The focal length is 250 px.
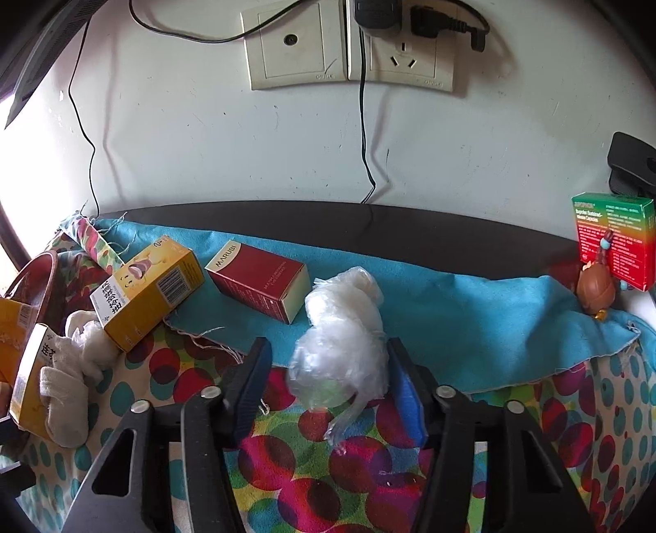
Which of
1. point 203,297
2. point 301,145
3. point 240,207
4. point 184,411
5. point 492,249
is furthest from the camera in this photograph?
point 240,207

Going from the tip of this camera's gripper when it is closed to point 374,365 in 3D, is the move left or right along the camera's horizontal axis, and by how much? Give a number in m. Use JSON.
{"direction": "right", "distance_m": 0.019}

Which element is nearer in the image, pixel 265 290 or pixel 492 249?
pixel 265 290

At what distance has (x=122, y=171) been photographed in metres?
0.252

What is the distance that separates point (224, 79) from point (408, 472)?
1.035ft

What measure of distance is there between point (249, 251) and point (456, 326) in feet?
0.445

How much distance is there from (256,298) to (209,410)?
0.266ft

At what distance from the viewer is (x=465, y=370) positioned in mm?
117

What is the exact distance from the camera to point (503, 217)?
0.703 feet

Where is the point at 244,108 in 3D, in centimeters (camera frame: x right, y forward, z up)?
(-7.7, 18.8, 15.9)

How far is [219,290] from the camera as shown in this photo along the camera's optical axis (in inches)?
6.47

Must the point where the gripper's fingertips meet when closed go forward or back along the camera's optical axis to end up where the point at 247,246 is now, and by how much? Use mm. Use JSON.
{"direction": "forward", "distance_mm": 26}

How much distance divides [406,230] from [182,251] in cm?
18.0

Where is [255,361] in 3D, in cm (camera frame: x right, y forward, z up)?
(-2.8, 9.3, -3.3)

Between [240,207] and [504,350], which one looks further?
[240,207]

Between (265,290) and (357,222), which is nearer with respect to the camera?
(265,290)

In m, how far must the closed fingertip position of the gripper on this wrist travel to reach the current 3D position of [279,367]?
0.030

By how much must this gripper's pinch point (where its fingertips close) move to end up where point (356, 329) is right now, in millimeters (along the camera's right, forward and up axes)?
(11, -27, 15)

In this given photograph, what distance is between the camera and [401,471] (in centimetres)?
9.0

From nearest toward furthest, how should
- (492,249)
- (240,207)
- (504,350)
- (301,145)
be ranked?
(504,350), (492,249), (301,145), (240,207)

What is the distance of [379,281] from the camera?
0.535ft

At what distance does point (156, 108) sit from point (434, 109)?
0.935ft

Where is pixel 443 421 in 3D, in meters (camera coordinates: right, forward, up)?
(0.037, 0.064, -0.045)

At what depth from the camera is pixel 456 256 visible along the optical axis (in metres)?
0.184

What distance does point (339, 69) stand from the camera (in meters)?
0.146

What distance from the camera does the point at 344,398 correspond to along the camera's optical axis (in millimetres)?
107

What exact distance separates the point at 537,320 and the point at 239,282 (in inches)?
6.83
